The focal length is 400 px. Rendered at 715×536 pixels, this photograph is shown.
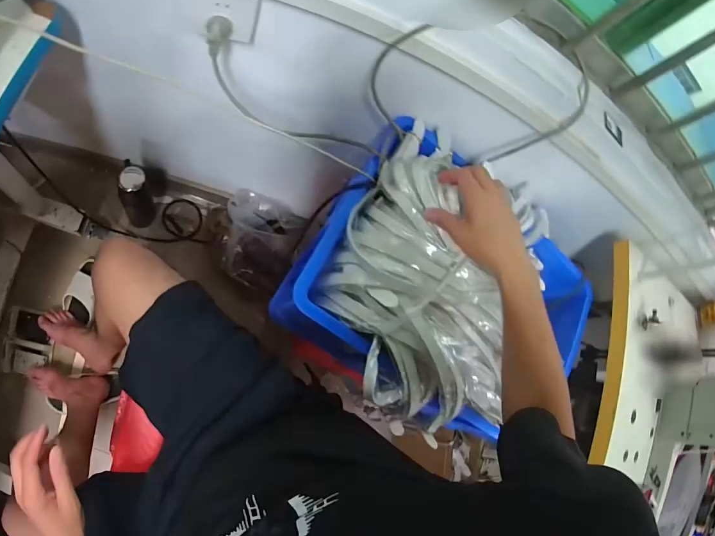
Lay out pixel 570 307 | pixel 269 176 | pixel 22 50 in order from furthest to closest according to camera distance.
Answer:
pixel 269 176 > pixel 570 307 > pixel 22 50

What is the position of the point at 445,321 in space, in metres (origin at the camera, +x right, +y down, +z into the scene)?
(0.120, 0.070, 0.527)

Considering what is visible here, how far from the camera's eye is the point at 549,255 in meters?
0.71

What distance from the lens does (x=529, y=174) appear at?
95.1 centimetres

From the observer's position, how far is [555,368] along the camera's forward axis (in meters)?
0.40

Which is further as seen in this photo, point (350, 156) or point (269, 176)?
point (269, 176)

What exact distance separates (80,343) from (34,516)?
65.7cm

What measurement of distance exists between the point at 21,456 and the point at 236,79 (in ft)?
2.02

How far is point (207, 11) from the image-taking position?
40.7 centimetres

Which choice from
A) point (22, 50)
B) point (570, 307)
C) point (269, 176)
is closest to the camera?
point (22, 50)

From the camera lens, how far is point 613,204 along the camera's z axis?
0.91 m

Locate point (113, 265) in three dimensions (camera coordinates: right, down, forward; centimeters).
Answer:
(-35.5, -0.7, 50.5)

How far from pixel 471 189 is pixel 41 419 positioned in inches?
45.59

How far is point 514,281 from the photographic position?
40.6 centimetres

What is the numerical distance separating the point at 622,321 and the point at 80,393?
47.50 inches

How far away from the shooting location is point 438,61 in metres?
0.47

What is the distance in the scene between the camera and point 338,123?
0.63 meters

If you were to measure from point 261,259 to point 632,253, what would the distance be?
36.15 inches

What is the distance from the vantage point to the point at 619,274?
67.3 cm

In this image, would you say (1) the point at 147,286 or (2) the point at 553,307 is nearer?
(1) the point at 147,286

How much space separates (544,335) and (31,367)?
3.834 feet

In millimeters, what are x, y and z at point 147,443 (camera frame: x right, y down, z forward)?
(-317, 276, 510)

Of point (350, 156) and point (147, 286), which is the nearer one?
point (147, 286)
